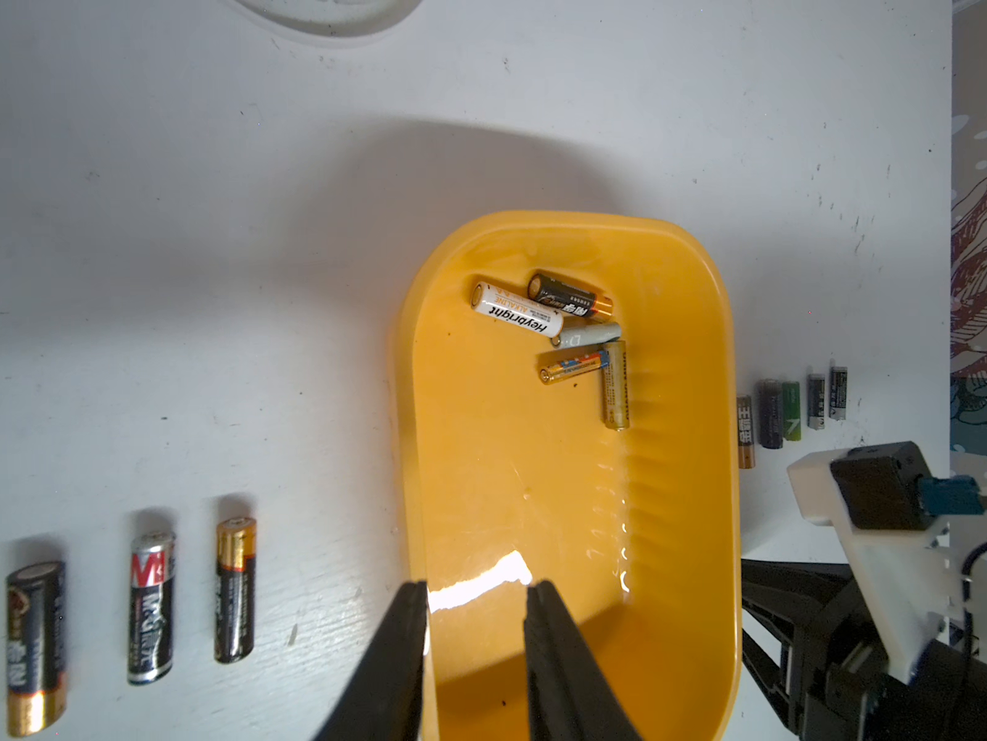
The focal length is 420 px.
TCP to the dark gold battery @ (236, 531) along tool axis: 54 mm.
the dark gold battery @ (236, 531) left/right of gripper: Left.
fingertip distance (the green battery @ (791, 389)): 334 mm.
